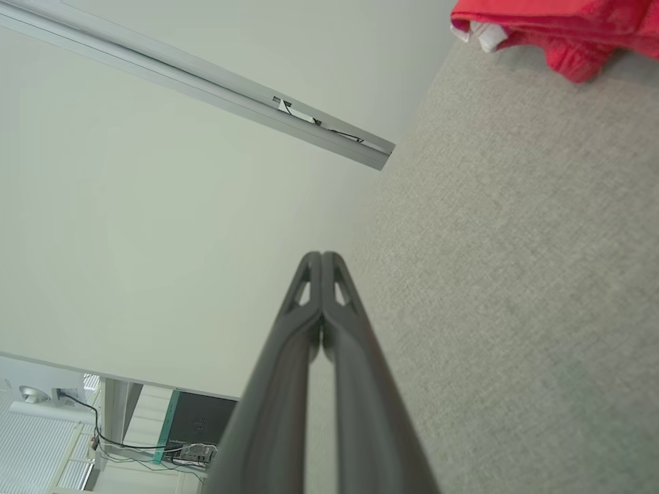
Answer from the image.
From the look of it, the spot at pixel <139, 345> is 101.5 cm from the camera.
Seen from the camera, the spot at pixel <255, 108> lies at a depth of 62.3 cm.
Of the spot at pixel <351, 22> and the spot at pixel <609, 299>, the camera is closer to the spot at pixel <609, 299>.
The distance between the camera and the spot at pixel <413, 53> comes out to 57.9 cm.
